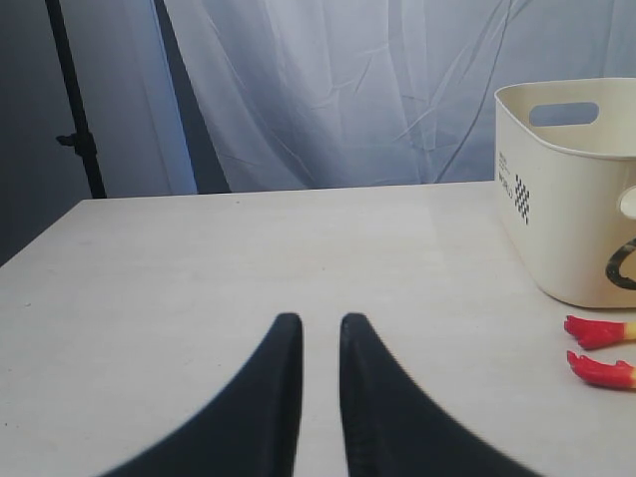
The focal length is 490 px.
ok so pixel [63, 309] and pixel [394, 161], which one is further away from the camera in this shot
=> pixel [394, 161]
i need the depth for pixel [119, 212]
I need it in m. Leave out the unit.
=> 0.687
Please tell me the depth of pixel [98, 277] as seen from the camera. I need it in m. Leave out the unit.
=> 0.540
